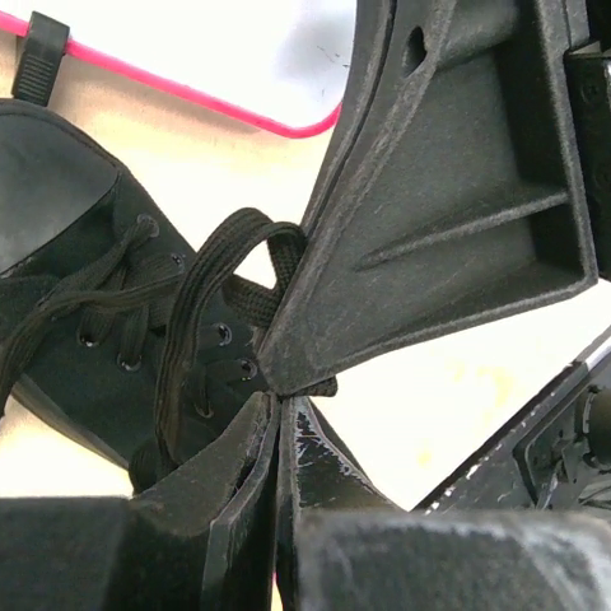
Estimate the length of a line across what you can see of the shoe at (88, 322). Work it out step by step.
Actual span ≈ 13.1 cm
Endpoints: (54, 113), (112, 461)
Span in pixels = √((112 - 54)² + (461 - 113)²) = 353 px
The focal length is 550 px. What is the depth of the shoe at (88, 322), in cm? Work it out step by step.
Depth = focal length · actual span / span in pixels = 550 · 13.1 / 353 = 20.4 cm
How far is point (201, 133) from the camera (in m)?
0.27
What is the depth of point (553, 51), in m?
0.10
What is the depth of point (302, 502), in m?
0.07
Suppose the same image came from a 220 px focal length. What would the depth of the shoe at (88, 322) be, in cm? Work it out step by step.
Depth = focal length · actual span / span in pixels = 220 · 13.1 / 353 = 8.2 cm
